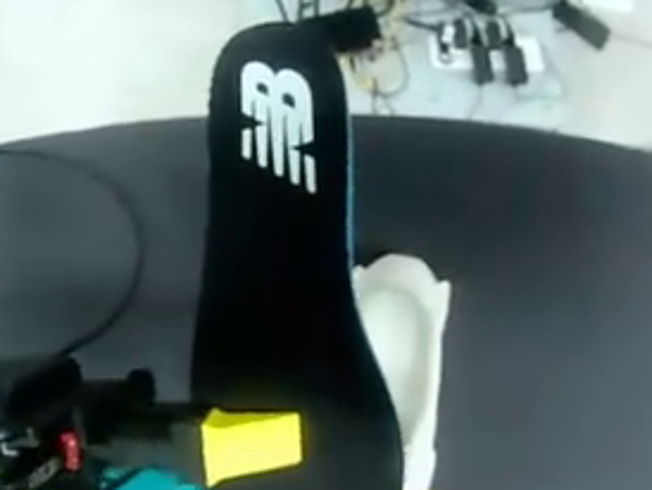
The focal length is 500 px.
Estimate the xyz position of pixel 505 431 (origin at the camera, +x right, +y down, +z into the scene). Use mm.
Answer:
(188, 178, 459)

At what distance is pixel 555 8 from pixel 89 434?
4.677ft

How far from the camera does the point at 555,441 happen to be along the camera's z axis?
0.450m

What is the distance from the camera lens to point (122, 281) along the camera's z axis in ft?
1.723

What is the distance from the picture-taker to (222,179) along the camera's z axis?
201mm

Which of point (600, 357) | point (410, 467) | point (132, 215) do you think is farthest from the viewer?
point (132, 215)

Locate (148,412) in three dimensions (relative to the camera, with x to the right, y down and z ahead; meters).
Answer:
(-0.073, 0.070, 0.192)

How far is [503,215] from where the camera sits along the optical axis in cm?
47.4

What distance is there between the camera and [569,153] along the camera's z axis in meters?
0.468

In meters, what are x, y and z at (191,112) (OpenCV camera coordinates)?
(-0.355, -0.371, 1.318)

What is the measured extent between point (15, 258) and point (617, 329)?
70.3 centimetres

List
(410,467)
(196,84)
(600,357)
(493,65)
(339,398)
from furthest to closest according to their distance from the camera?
(196,84) → (493,65) → (600,357) → (410,467) → (339,398)

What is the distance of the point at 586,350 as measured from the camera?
45.3 cm

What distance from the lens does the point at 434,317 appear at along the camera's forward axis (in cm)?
39.2

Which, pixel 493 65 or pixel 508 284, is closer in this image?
pixel 508 284

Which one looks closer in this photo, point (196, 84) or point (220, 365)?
point (220, 365)

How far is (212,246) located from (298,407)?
0.074m

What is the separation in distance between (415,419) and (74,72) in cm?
151.1

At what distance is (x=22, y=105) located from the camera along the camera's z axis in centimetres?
142.9

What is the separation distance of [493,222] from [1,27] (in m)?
1.851

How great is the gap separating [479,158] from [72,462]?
1.436 feet

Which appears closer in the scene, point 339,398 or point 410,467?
point 339,398

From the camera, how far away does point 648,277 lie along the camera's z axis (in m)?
0.448
